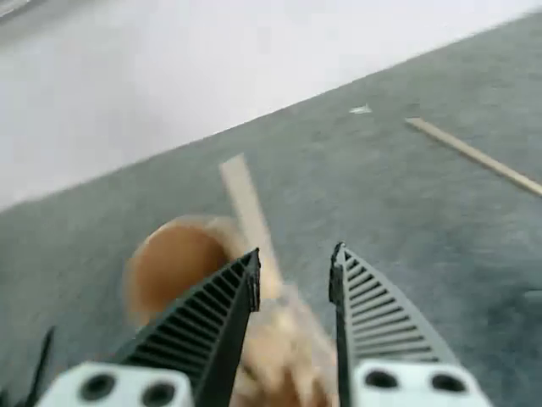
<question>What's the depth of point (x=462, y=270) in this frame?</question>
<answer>Depth: 34.7 centimeters.</answer>
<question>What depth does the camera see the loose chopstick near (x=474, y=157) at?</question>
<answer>About 39.2 centimeters.</answer>
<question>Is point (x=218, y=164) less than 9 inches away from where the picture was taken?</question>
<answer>no</answer>
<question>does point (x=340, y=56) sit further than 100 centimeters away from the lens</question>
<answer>no</answer>
